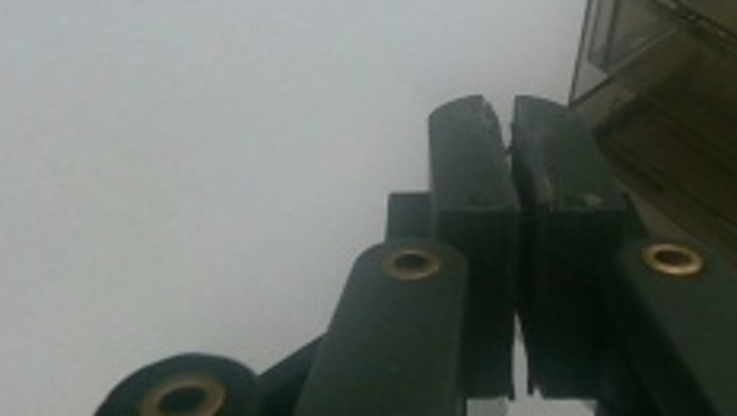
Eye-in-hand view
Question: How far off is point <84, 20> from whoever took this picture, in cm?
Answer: 29.5 centimetres

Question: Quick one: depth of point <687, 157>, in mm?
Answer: 217 millimetres

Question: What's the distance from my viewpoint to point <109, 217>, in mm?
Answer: 228 millimetres

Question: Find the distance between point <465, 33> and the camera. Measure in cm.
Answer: 27.3 centimetres

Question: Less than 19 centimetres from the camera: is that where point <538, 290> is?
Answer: yes

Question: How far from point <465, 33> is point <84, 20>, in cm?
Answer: 15.7 centimetres

